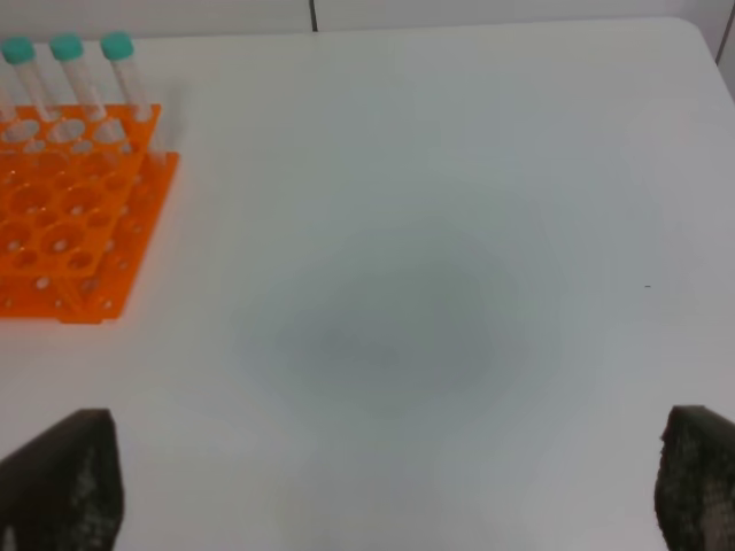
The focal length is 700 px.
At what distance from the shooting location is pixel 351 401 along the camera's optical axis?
0.41 meters

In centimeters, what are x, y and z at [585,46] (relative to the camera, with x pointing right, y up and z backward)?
(19.6, 20.9, -64.2)

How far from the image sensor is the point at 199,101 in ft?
2.01

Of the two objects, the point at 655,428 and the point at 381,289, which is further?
the point at 381,289

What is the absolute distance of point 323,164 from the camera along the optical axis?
552 millimetres

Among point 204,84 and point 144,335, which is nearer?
point 144,335

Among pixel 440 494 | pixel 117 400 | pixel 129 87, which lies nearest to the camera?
pixel 440 494

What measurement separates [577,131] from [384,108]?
0.523 ft

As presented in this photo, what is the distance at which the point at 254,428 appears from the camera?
1.328 feet

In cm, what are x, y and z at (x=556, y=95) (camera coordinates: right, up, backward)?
(15.9, 15.3, -59.6)

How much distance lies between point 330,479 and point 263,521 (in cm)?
4.1

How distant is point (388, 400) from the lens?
1.354 ft

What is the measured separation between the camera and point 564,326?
44.1 centimetres

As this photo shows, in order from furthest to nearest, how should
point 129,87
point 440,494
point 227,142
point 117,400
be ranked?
point 227,142, point 129,87, point 117,400, point 440,494

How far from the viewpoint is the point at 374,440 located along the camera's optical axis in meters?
0.40

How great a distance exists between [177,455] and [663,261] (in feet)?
1.09

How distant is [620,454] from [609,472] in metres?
0.01

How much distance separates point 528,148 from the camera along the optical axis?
55.3 cm

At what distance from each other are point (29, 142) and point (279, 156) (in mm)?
182

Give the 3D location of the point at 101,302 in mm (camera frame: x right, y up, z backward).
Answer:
(-175, -17, -462)

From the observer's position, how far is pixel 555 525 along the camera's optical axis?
361 mm

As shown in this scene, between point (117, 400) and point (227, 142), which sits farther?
point (227, 142)

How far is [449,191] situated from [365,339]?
148 millimetres
